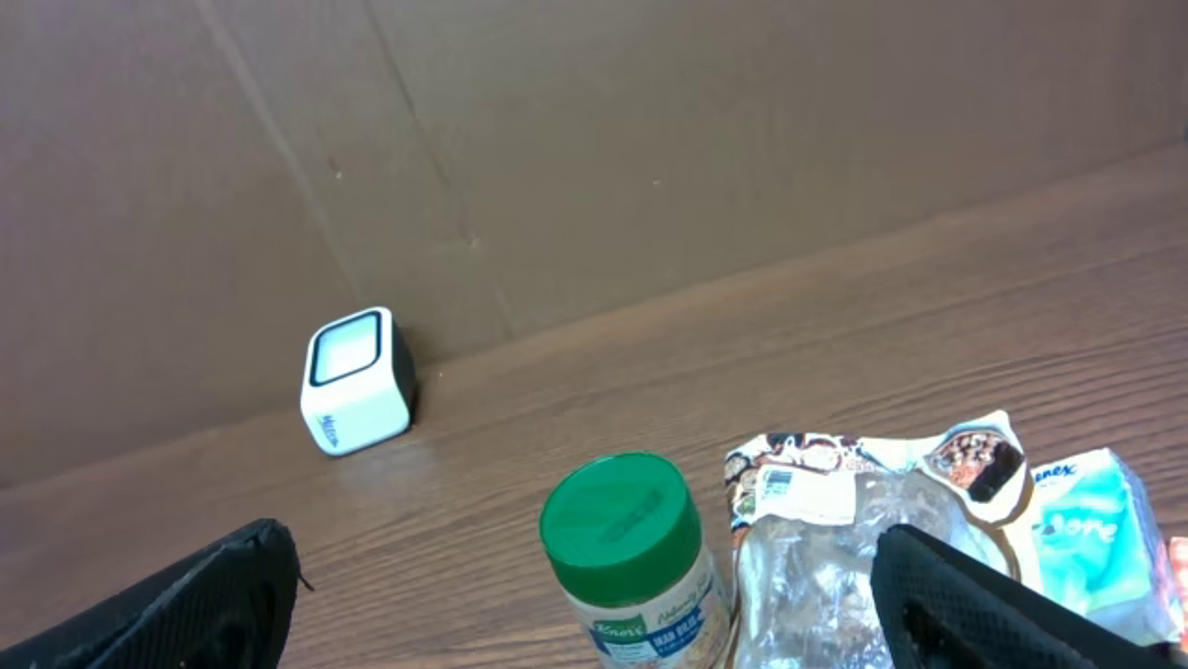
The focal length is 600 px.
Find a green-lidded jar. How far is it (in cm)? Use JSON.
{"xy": [624, 539], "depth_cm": 23.2}
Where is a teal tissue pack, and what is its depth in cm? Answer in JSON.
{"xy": [1096, 530], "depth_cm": 22.0}
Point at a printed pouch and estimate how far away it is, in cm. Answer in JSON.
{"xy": [875, 461], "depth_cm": 29.8}
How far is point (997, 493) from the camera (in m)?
0.263
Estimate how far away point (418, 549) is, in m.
0.400
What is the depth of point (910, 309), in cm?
44.8
